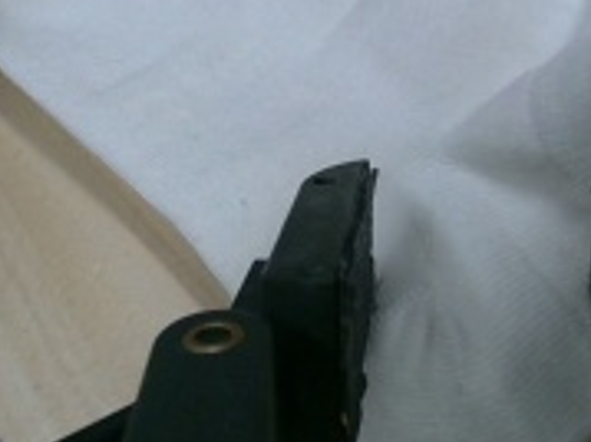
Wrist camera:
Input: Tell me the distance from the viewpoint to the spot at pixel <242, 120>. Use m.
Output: 0.123
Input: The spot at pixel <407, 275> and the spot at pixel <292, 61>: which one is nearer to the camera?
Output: spot at pixel <407, 275>
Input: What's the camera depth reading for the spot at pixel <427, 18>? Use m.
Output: 0.118
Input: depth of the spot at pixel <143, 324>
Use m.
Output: 0.127
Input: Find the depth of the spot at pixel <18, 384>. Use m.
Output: 0.129
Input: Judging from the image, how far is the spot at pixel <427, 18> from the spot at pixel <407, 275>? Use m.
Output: 0.047
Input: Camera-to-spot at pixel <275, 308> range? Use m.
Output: 0.071
